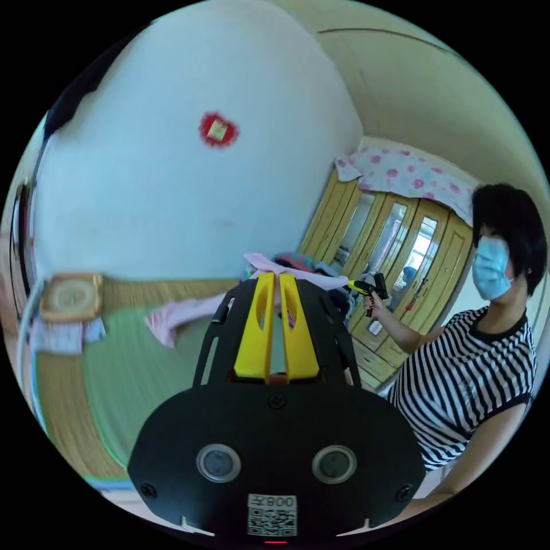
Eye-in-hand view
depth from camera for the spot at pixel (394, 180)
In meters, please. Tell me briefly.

Close to 1.43 metres.

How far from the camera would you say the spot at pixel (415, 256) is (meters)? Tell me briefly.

Roughly 1.44 metres from the viewpoint.

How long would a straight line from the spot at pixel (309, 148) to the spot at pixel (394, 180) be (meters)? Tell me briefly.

I get 1.10 metres.

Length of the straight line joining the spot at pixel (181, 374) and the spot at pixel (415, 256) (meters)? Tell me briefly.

2.27 metres

